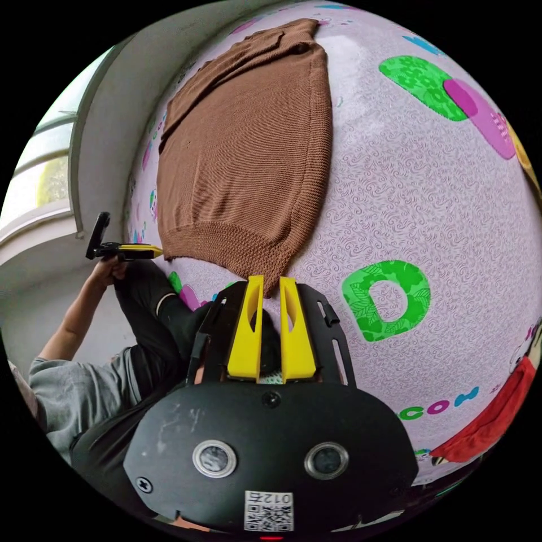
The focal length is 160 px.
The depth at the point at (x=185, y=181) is 29.1 cm.
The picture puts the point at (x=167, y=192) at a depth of 35.6 cm.
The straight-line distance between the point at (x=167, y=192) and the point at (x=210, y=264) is 27.9 cm.
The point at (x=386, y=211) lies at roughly 13.0 cm from the camera.
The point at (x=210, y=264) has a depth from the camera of 31.0 cm.
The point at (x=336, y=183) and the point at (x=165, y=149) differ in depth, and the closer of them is the point at (x=336, y=183).
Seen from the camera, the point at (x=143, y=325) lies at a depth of 39.2 cm.
